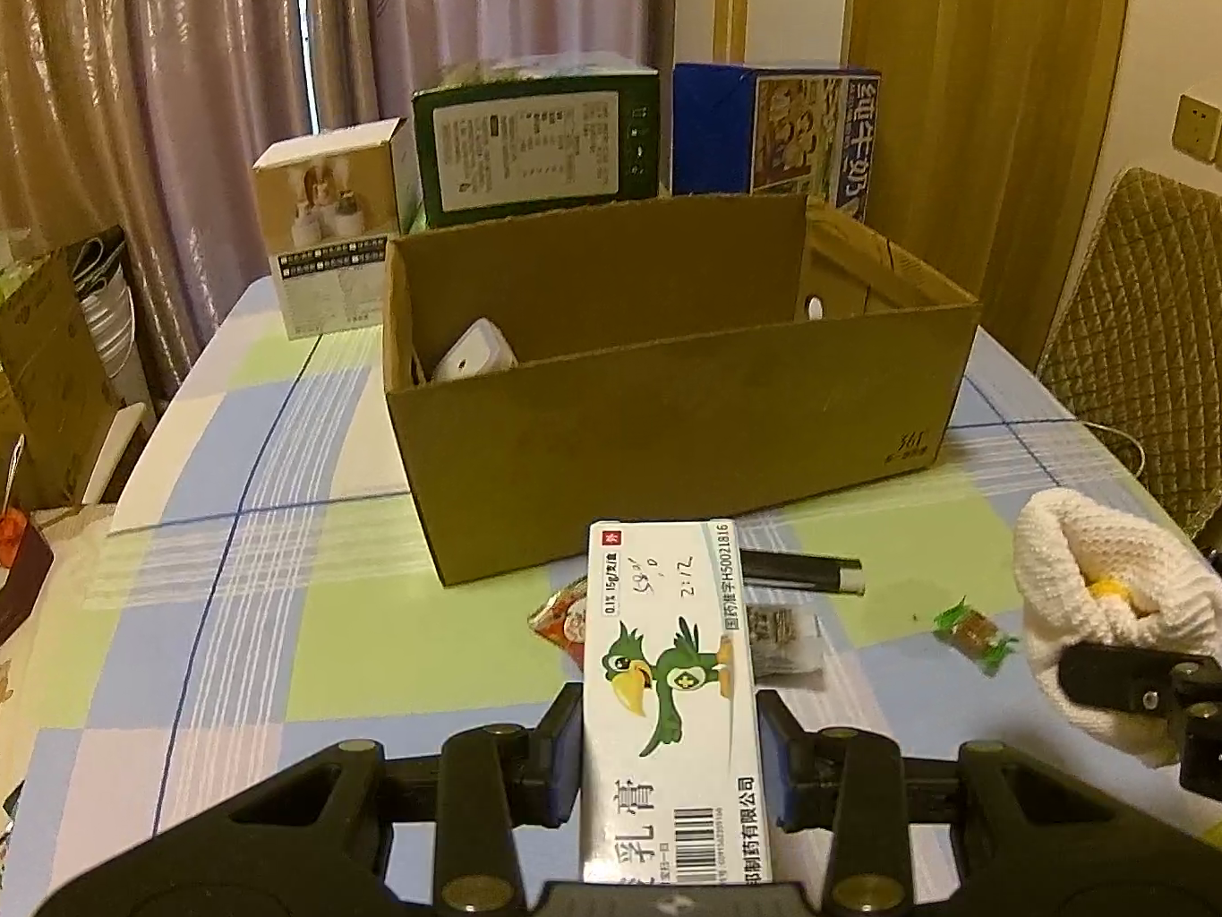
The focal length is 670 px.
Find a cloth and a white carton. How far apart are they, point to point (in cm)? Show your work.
Cloth: pixel (1097, 575), depth ~ 17.7 cm
White carton: pixel (670, 713), depth ~ 14.0 cm
Offset in the image plane ~ 13.4 cm
Depth offset = 17.7 - 14.0 = 3.7 cm
Total distance = sqrt(offset in the image plane**2 + depth offset**2) = sqrt(13.4**2 + 3.7**2) = 13.9 cm
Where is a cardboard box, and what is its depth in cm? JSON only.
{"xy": [674, 381], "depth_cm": 31.5}
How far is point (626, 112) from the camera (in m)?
0.467
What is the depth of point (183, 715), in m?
0.281
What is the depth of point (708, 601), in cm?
15.8
